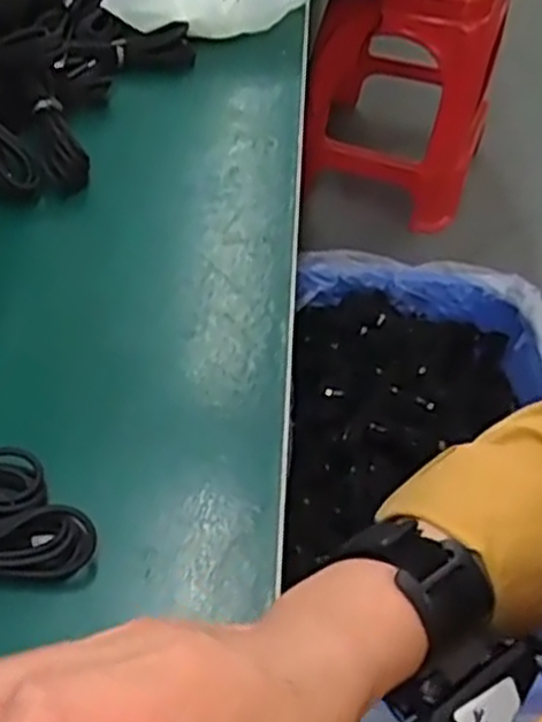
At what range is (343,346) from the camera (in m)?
1.17

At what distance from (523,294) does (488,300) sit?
0.150ft

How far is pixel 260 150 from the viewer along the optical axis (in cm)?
59.1

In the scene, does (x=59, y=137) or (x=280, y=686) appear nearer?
(x=280, y=686)

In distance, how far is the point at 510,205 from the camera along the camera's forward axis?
5.486 feet

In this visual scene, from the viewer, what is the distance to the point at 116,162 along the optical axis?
0.59 meters

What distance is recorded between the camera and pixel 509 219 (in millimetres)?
1688

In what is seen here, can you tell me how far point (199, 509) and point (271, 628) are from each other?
0.14m

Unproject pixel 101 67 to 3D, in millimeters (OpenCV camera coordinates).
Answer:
(-128, -219, 622)

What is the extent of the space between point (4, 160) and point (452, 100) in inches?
40.69

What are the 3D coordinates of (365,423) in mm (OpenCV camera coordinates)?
(124, 87, 1146)

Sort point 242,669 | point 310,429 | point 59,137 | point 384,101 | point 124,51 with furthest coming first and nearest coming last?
point 384,101 > point 310,429 > point 124,51 > point 59,137 > point 242,669

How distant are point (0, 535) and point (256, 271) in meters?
0.23

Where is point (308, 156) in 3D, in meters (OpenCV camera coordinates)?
(0.068, -0.400, 1.688)

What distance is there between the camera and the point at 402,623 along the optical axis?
0.974ft

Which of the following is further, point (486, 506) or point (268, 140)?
point (268, 140)

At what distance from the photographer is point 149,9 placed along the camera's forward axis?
25.01 inches

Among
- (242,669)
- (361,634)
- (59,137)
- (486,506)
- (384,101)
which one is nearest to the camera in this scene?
(242,669)

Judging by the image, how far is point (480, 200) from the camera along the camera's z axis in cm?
162.5

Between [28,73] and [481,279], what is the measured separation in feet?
2.71

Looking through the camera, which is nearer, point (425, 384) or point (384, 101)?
point (425, 384)

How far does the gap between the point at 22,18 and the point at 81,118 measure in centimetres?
7.7

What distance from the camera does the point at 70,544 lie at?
1.273 feet
